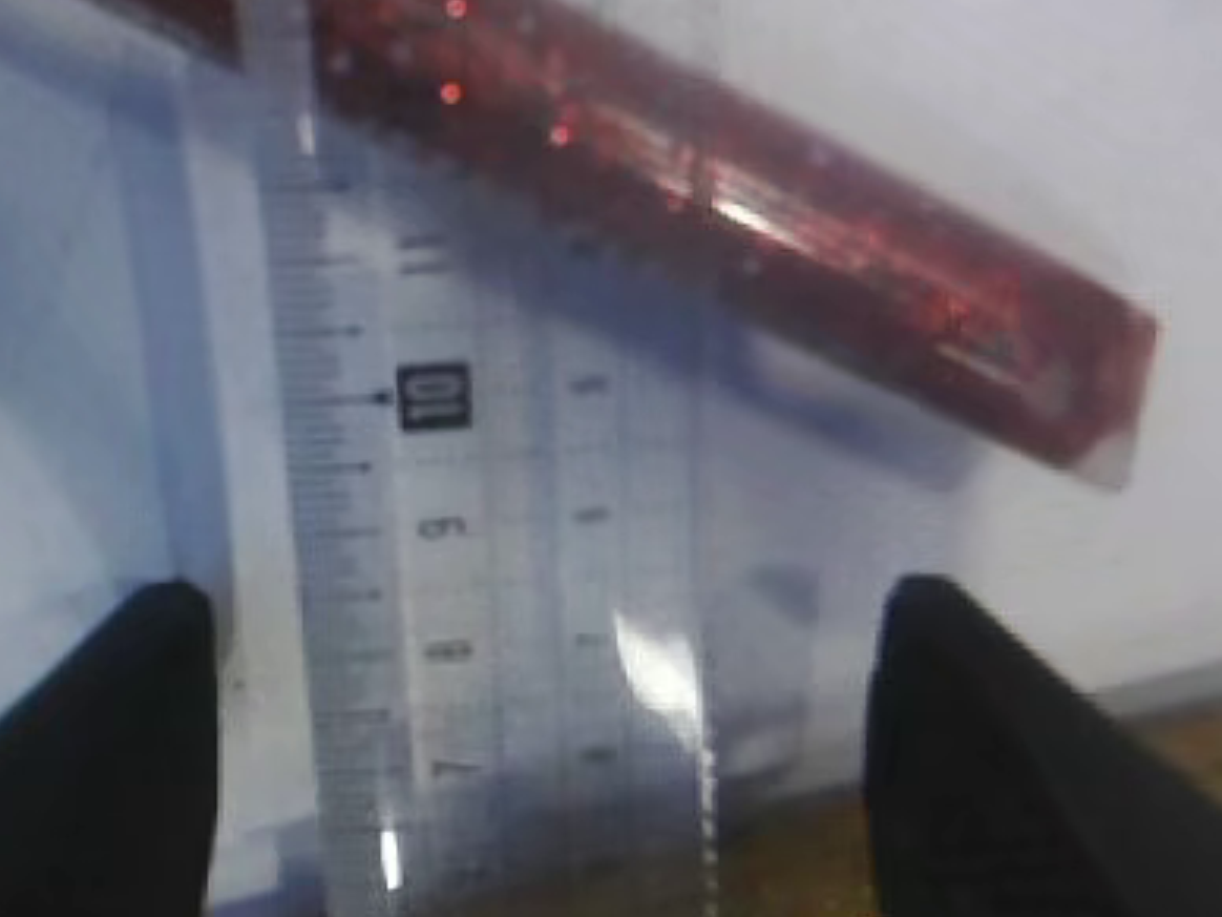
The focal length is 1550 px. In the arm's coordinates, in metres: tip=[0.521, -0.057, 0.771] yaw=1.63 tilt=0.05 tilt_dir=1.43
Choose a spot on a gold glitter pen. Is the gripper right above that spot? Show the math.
Gold glitter pen: at (770, 915)
Where the gripper would land: (548, 687)
Error right in the image ≈ 0.018 m
Error up in the image ≈ -0.019 m
Image right, in the arm's axes = (cos(yaw), sin(yaw)) = (cos(1.63), sin(1.63)) = (-0.059, 0.998)
Image up, in the arm's axes = (-sin(yaw), cos(yaw)) = (-0.998, -0.059)
Move = error right × image right + error up × image up = 0.018 × (-0.059, 0.998) + (-0.019) × (-0.998, -0.059) = (0.018, 0.019) m
New position = tip + move = (0.521, -0.057) + (0.018, 0.019) = (0.539, -0.038) m
Distance to move = √(0.018² + 0.019²) = 0.026 m
Lined up (within 0.02 m)? 0.026 ≥ 0.02, so no
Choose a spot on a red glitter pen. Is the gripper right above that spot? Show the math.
Red glitter pen: at (549, 127)
Where the gripper would land: (548, 687)
Error right in the image ≈ -0.001 m
Error up in the image ≈ 0.046 m
Image right, in the arm's axes = (cos(yaw), sin(yaw)) = (cos(1.63), sin(1.63)) = (-0.059, 0.998)
Image up, in the arm's axes = (-sin(yaw), cos(yaw)) = (-0.998, -0.059)
Move = error right × image right + error up × image up = -0.001 × (-0.059, 0.998) + 0.046 × (-0.998, -0.059) = (-0.046, -0.004) m
New position = tip + move = (0.521, -0.057) + (-0.046, -0.004) = (0.475, -0.061) m
Distance to move = √((-0.046)² + (-0.004)²) = 0.046 m
Lined up (within 0.02 m)? 0.046 ≥ 0.02, so no
